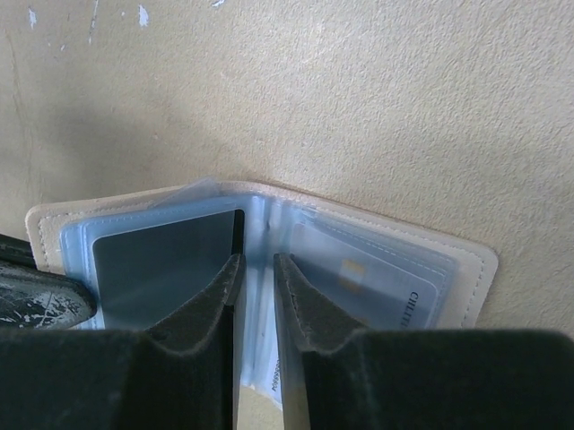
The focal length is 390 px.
Determine the distance from the bluish credit card near [384, 272] to the chip near [352, 275]. (Unit: m)
=> 0.011 m
Checking: how far is the chip near [352, 275] from my camera right now?
(1) 0.139 m (2) 0.252 m
=> 1
depth of the bluish credit card near [384, 272]
(1) 0.082 m (2) 0.134 m
=> 2
how far away is the dark card near [162, 261] from the camera in this shot
(1) 0.058 m (2) 0.088 m (3) 0.038 m (4) 0.134 m
=> 4
The point at [228, 269] — depth?
(1) 0.266 m (2) 0.123 m (3) 0.574 m
=> 2
